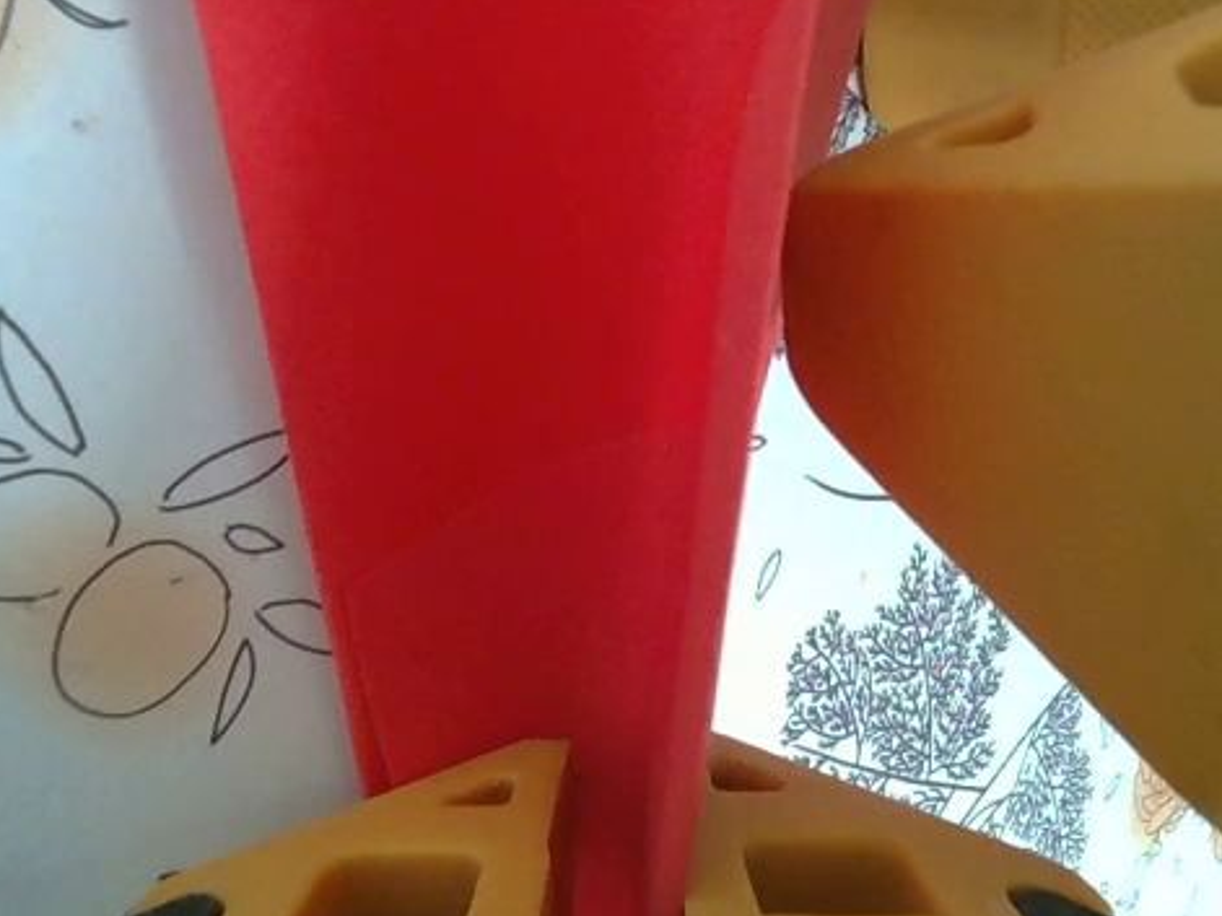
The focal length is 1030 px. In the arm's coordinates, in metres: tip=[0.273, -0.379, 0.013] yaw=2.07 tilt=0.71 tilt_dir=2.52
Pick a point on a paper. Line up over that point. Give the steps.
Paper: at (58, 681)
Spot straight below the gripper: (611, 782)
Gap right in the picture ≈ -0.043 m
Gap up in the picture ≈ 0.021 m
Picture right, in the arm's axes = (cos(yaw), sin(yaw)) = (cos(2.07), sin(2.07)) = (-0.479, 0.878)
Picture up, in the arm's axes = (-sin(yaw), cos(yaw)) = (-0.878, -0.479)
Move = gap right * picture right + gap up * picture up = -0.043 * (-0.479, 0.878) + 0.021 * (-0.878, -0.479) = (0.002, -0.048) m
New position = tip + move = (0.273, -0.379) + (0.002, -0.048) = (0.275, -0.427) m
Length of the move = sqrt(0.002^2 + (-0.048)^2) = 0.048 m
Lined up before moving (within 0.02 m)? 0.048 >= 0.02, so no
